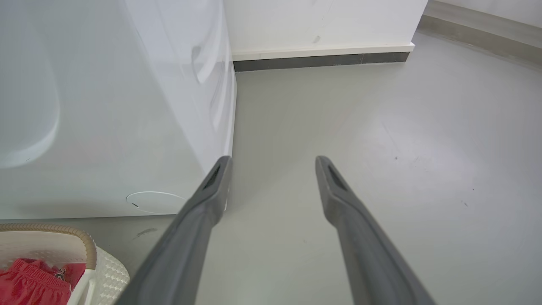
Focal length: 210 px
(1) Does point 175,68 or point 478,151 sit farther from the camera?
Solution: point 478,151
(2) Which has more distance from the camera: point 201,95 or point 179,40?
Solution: point 201,95
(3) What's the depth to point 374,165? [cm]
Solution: 53.3
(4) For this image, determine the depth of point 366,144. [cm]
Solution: 57.8
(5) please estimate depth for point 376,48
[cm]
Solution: 77.5
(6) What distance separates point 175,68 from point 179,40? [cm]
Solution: 4.4
